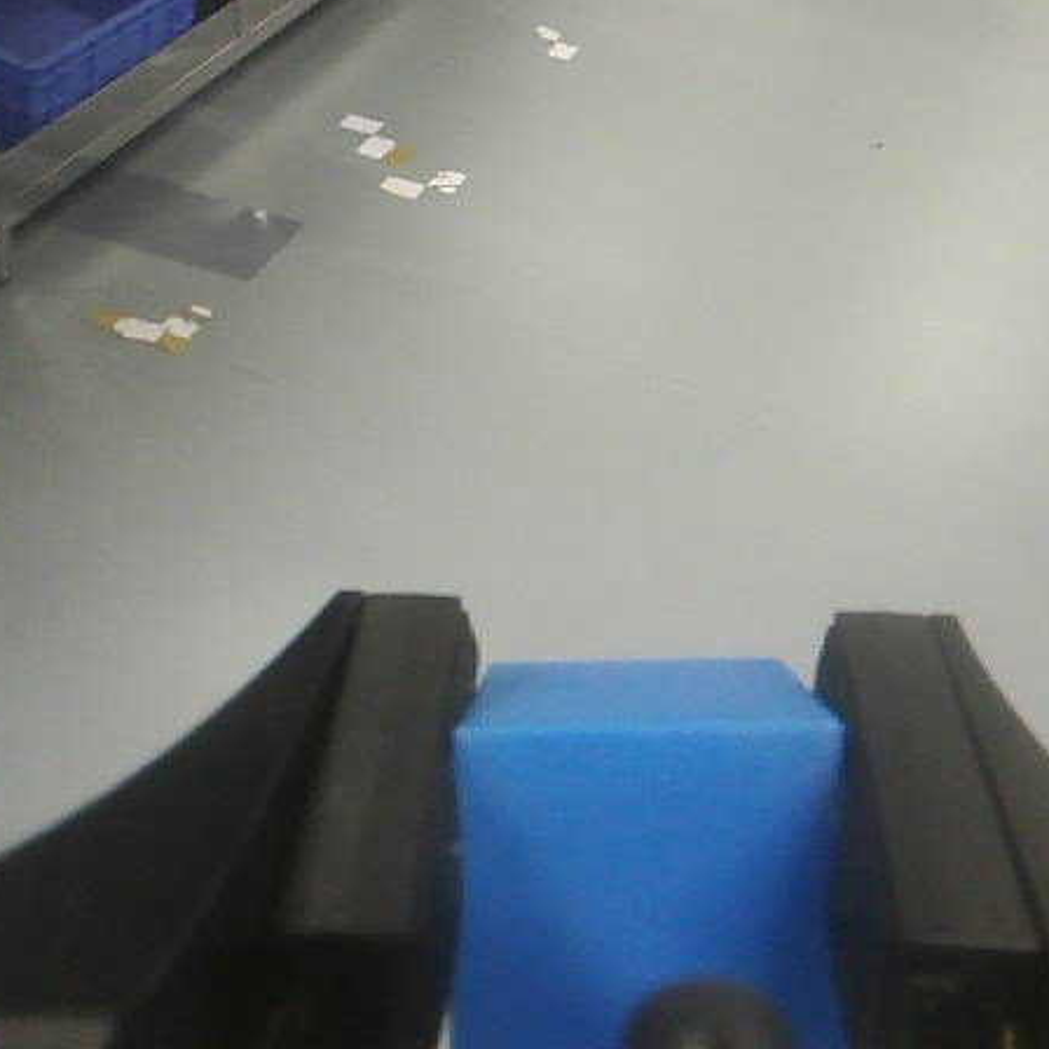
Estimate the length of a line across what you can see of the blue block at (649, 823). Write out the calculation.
Actual size: about 3.3 cm
Edges: (649, 661), (649, 993)
Size in pixels = 993 - 661 = 332 px
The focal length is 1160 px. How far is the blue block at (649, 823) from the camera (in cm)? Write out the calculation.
Distance = focal length * actual size / size in pixels = 1160 * 3.3 / 332 = 11.5 cm
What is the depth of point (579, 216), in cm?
193.0
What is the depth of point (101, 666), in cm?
122.6
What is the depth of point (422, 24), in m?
2.328
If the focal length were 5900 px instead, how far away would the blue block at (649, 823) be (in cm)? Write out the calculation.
Distance = focal length * actual size / size in pixels = 5900 * 3.3 / 332 = 58.6 cm
